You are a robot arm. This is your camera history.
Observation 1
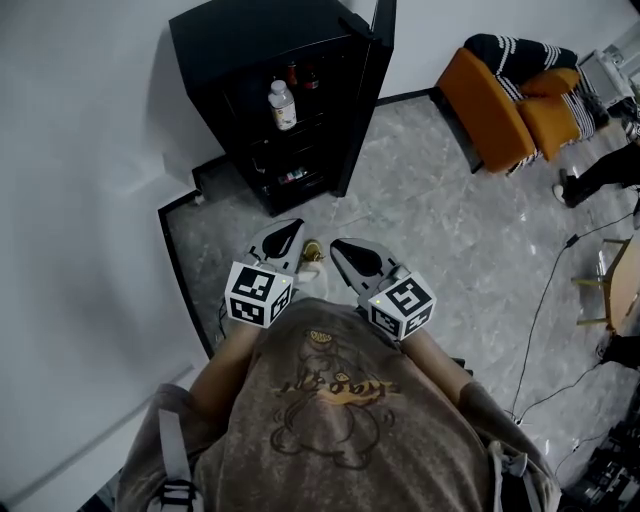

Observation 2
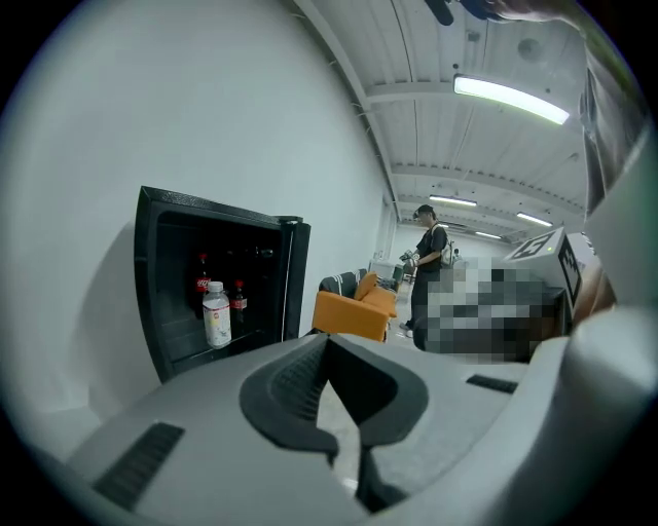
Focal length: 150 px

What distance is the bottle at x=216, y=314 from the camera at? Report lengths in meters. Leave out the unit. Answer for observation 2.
0.34

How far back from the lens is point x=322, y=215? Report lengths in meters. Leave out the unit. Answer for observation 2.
1.35

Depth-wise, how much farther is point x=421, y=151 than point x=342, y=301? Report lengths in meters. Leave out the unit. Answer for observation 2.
0.87

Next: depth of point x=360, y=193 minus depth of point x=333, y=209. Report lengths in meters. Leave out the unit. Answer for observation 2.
0.57

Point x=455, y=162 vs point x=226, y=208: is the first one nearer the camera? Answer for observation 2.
No.

